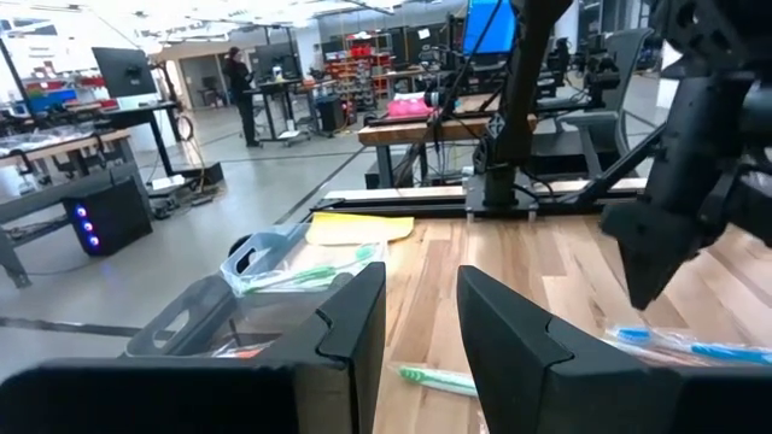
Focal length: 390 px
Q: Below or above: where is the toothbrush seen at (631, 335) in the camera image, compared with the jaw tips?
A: below
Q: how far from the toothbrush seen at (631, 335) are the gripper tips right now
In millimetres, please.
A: 401 millimeters
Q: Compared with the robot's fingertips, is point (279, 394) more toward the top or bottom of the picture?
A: bottom
